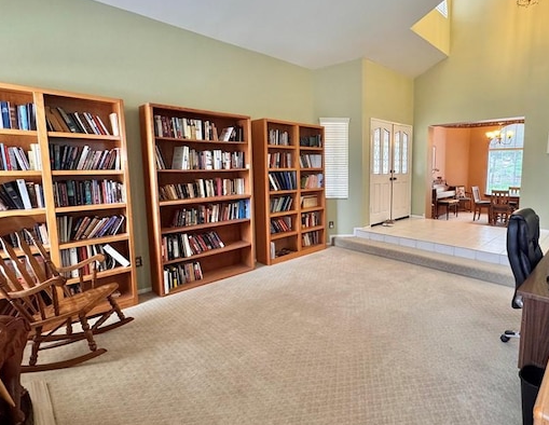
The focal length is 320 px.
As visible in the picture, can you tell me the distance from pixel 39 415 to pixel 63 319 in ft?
2.46

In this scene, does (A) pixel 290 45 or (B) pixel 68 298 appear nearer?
(B) pixel 68 298

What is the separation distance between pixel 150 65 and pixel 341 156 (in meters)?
3.11

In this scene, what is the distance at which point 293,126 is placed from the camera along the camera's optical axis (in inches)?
184

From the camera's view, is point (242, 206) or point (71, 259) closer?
point (71, 259)

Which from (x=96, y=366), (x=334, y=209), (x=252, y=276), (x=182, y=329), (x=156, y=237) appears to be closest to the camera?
(x=96, y=366)

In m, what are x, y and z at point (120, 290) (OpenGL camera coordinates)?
(-1.62, -0.83, -3.54)

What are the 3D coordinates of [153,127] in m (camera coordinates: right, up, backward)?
(-1.22, 0.86, -3.43)

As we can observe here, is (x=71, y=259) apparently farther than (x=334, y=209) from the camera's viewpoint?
No

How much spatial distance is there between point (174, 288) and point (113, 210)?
1050mm

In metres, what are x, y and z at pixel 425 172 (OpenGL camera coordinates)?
(3.16, 0.84, -6.50)

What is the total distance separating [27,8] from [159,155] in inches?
61.5

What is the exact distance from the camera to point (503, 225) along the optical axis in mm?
6144

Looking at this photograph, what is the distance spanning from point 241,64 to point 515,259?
156 inches

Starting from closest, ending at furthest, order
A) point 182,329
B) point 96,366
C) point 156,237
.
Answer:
1. point 96,366
2. point 182,329
3. point 156,237

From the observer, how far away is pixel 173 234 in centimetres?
381

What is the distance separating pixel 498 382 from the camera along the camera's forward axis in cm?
190

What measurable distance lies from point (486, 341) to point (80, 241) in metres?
3.59

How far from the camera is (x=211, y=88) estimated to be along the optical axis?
4.22m

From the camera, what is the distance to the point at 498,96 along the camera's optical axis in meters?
5.33

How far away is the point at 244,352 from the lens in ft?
7.95

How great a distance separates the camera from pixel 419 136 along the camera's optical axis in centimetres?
649

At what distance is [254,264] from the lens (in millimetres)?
4401
